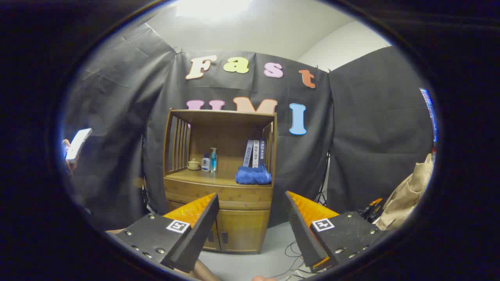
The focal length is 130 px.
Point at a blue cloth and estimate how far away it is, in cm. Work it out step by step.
Position in the image: (250, 176)
Endpoints: (236, 174), (270, 174)
Apparent size = 270 - 236 = 34 px
True size ≈ 16.4 cm
Distance from the camera = focal length * true size / apparent size = 130 * 16.4 / 34 = 62.7 cm
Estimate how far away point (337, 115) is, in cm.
102.5
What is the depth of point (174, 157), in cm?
64.1
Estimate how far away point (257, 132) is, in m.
0.964
